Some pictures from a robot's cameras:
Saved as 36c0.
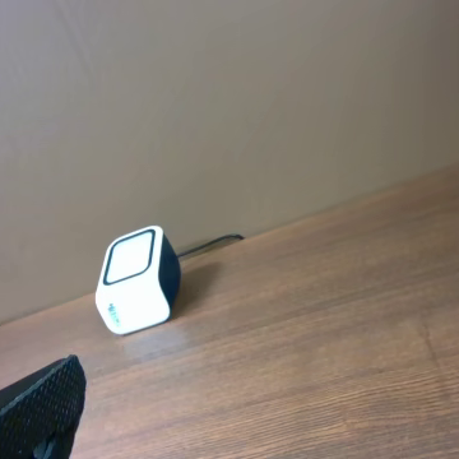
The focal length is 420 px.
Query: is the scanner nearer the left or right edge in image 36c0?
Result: left
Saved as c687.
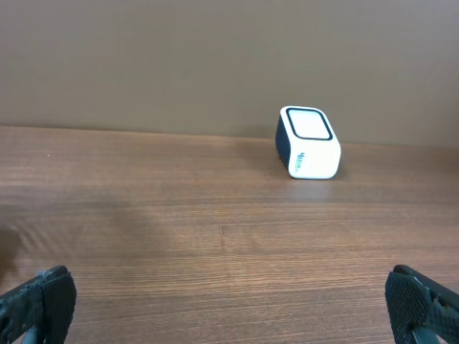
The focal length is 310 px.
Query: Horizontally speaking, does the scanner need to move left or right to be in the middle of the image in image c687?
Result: left
